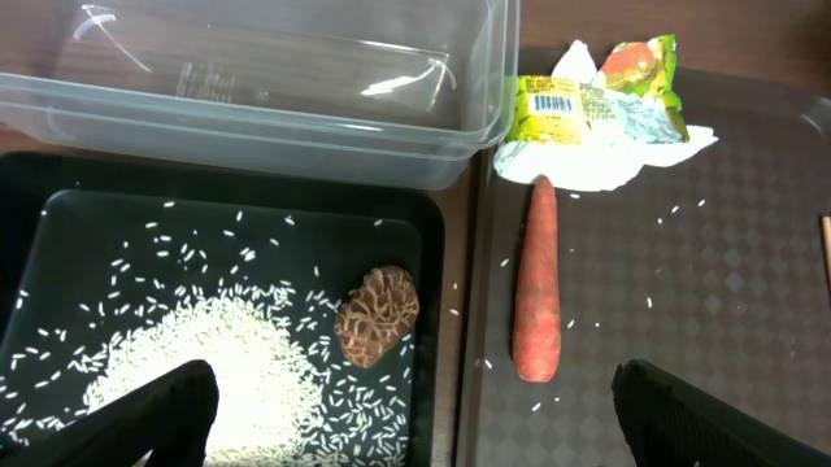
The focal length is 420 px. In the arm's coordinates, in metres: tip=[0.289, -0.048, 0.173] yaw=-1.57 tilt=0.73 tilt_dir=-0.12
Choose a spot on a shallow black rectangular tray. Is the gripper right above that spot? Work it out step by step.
Shallow black rectangular tray: at (35, 174)
Spot straight below the gripper: (387, 360)
Gap right in the image ≈ -0.218 m
Gap up in the image ≈ 0.108 m
Image right, in the arm's axes = (cos(yaw), sin(yaw)) = (cos(-1.57), sin(-1.57)) = (0.001, -1.000)
Image up, in the arm's axes = (-sin(yaw), cos(yaw)) = (1.000, 0.001)
Move = gap right · image right + gap up · image up = -0.218 · (0.001, -1.000) + 0.108 · (1.000, 0.001) = (0.108, 0.218) m
Goal = tip + move = (0.289, -0.048) + (0.108, 0.218) = (0.397, 0.170) m
Distance to move = √(0.108² + 0.218²) = 0.243 m
Lined up (within 0.02 m)? 0.243 ≥ 0.02, so no
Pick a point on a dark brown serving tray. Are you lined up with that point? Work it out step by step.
Dark brown serving tray: at (725, 265)
Spot straight below the gripper: (387, 360)
Gap right in the image ≈ 0.243 m
Gap up in the image ≈ 0.066 m
Image right, in the arm's axes = (cos(yaw), sin(yaw)) = (cos(-1.57), sin(-1.57)) = (0.001, -1.000)
Image up, in the arm's axes = (-sin(yaw), cos(yaw)) = (1.000, 0.001)
Move = gap right · image right + gap up · image up = 0.243 · (0.001, -1.000) + 0.066 · (1.000, 0.001) = (0.066, -0.243) m
Goal = tip + move = (0.289, -0.048) + (0.066, -0.243) = (0.355, -0.291) m
Distance to move = √(0.066² + (-0.243)²) = 0.252 m
Lined up (within 0.02 m)? 0.252 ≥ 0.02, so no
